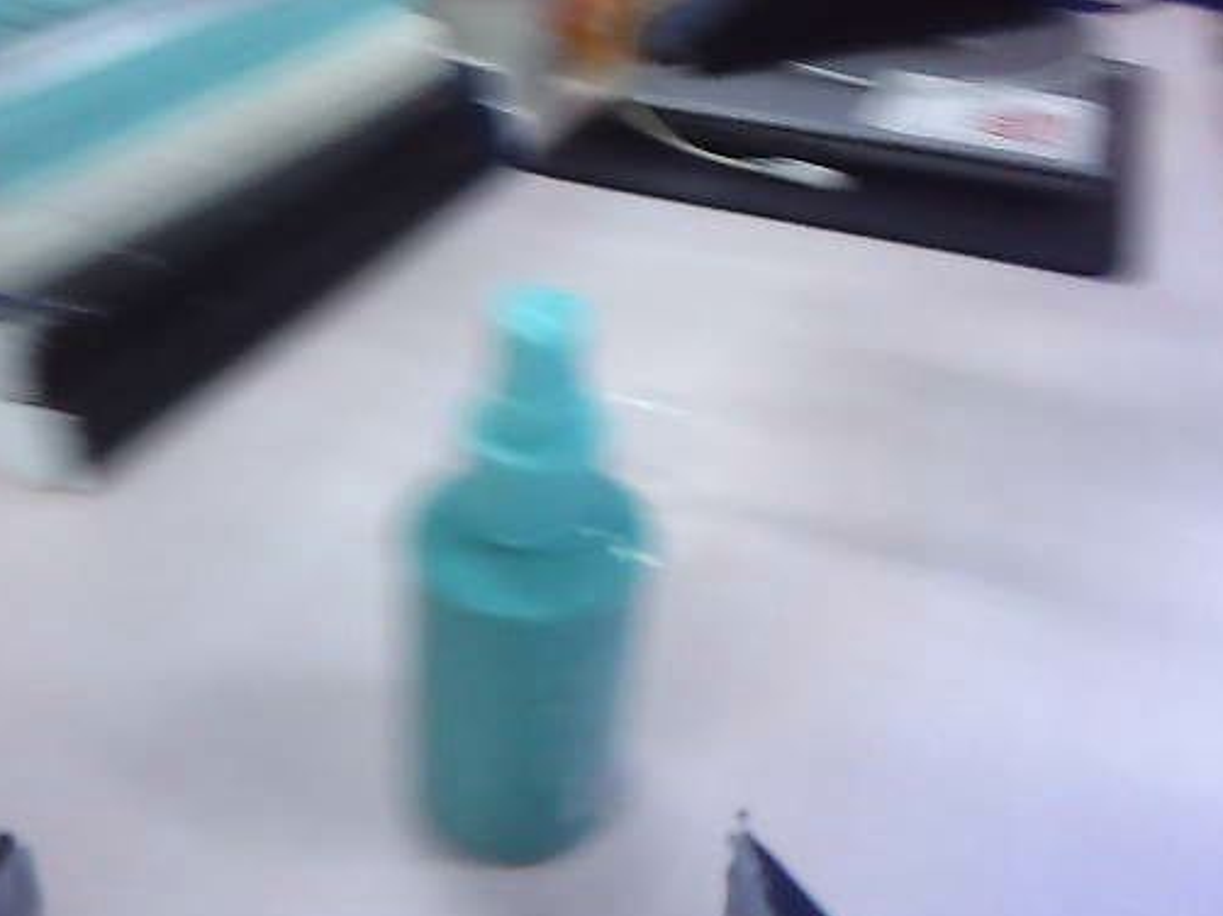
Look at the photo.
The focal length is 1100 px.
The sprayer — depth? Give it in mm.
Around 178 millimetres.
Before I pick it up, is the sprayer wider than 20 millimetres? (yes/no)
Yes.
